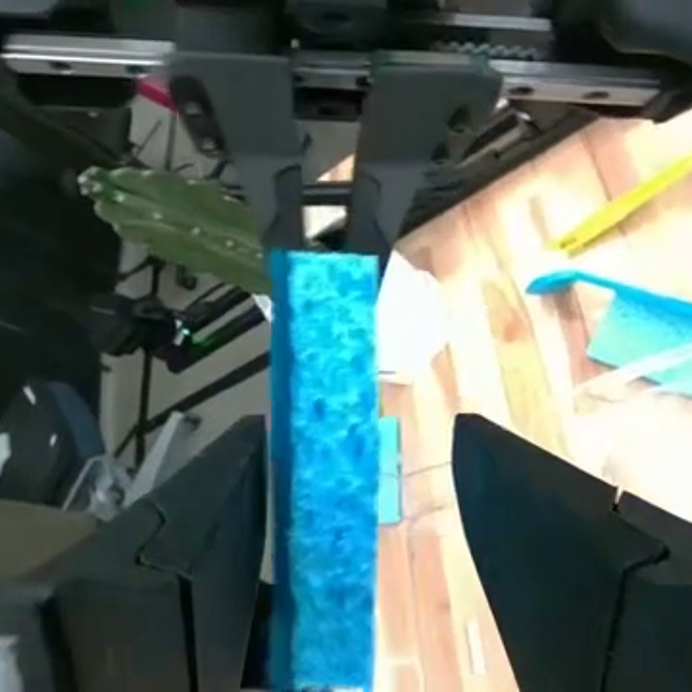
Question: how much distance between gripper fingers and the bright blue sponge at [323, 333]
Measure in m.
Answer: 0.029 m

